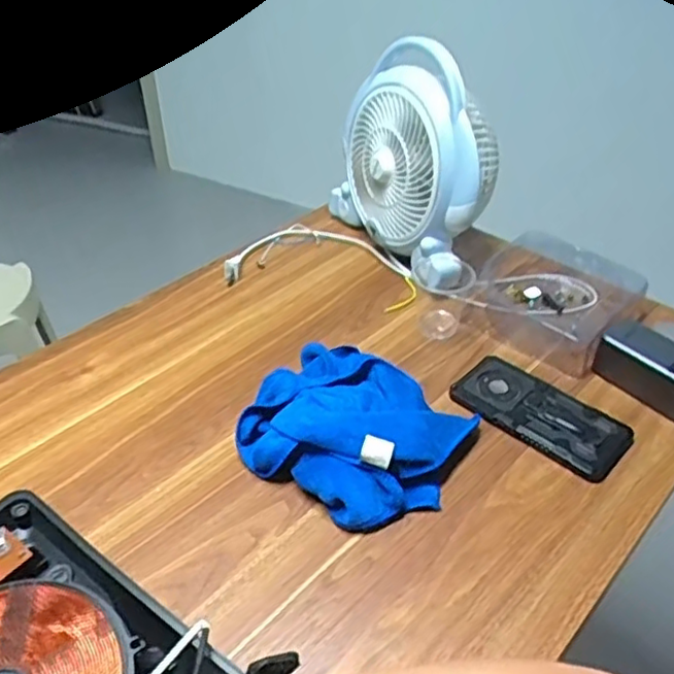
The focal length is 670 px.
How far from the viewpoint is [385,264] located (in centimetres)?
92.2

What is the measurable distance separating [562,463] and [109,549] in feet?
1.341

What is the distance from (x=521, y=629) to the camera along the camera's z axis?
0.503m

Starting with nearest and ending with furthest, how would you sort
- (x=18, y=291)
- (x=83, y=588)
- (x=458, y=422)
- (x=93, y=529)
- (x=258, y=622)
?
(x=83, y=588) → (x=258, y=622) → (x=93, y=529) → (x=458, y=422) → (x=18, y=291)

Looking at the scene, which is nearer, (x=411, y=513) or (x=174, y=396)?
(x=411, y=513)

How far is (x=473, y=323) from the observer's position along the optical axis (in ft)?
2.743

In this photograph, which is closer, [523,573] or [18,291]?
[523,573]

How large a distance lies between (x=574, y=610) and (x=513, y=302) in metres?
0.402

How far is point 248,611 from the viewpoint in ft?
1.686

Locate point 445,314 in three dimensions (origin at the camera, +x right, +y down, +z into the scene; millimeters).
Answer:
(132, -27, 814)

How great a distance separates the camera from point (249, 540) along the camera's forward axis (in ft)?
1.849

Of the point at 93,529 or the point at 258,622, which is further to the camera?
the point at 93,529

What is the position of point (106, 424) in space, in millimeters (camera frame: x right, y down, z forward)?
(-230, 87, 671)

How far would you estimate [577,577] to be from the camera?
0.538 m

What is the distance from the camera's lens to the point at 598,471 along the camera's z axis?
61.4cm

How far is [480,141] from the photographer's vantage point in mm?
857

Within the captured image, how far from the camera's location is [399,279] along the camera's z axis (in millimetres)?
895

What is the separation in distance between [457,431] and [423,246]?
29.2cm

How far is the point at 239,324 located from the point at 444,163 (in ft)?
1.022

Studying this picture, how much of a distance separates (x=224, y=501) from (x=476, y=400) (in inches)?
10.61

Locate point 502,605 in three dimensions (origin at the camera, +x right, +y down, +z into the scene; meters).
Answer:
(0.128, 0.207, 0.518)

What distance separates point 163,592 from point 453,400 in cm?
33.8

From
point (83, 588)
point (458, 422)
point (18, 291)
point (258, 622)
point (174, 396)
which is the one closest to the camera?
point (83, 588)
